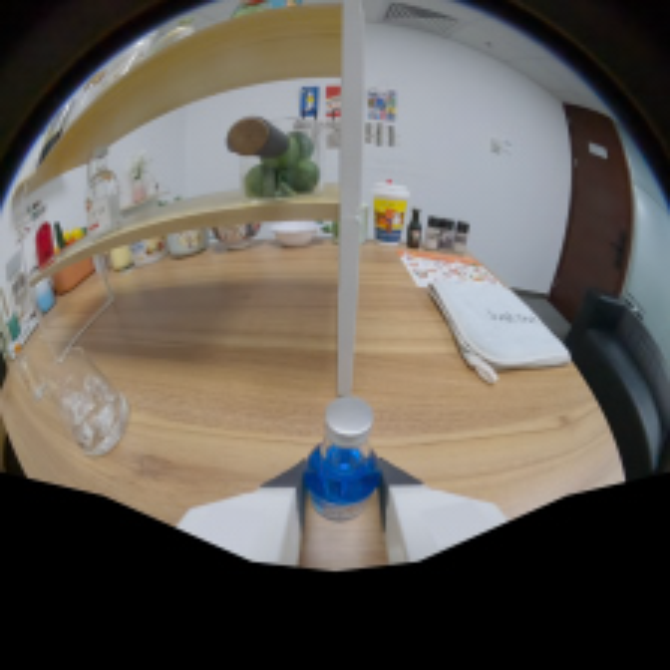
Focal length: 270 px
How far does the spot at (330, 267) lie from the point of view of this shot, in cm? Just the number.
=> 46.7
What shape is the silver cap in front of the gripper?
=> It's round, like a short cylinder with a flat top.
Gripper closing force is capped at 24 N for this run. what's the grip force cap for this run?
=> 24 N
What's the z-distance of the wooden table at (270, 351) from the camera, in cm? Just the number.
=> 27.6
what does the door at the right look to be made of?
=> Dark brown wood
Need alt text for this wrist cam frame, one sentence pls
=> A gripper holds a small bottle of blue liquid over a wooden table with a shelf behind it.
What's the distance from my viewpoint to the spot at (363, 462), in cm? Just the number.
=> 10.6
